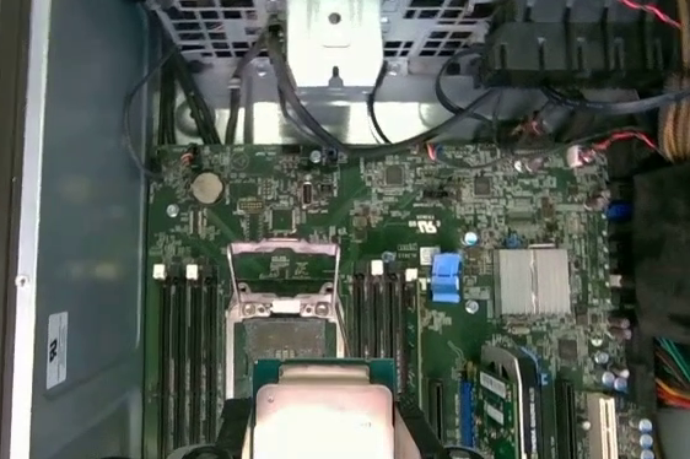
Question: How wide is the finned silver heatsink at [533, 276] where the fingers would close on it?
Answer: It's about 0.045m across.

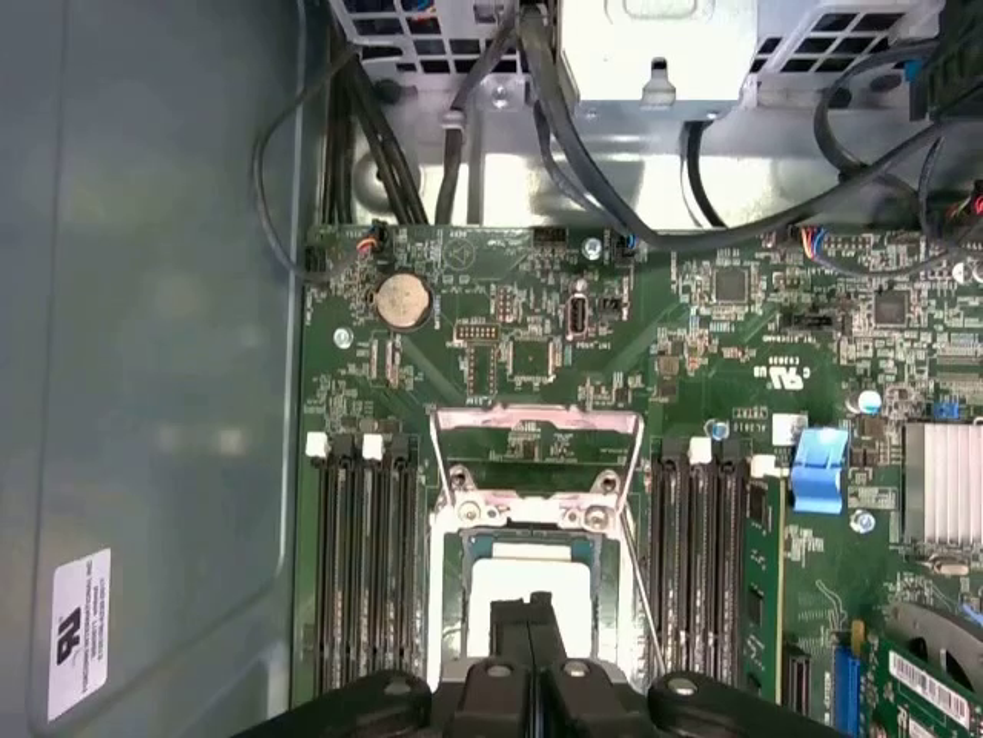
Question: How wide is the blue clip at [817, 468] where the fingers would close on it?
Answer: It's about 0.017m across.

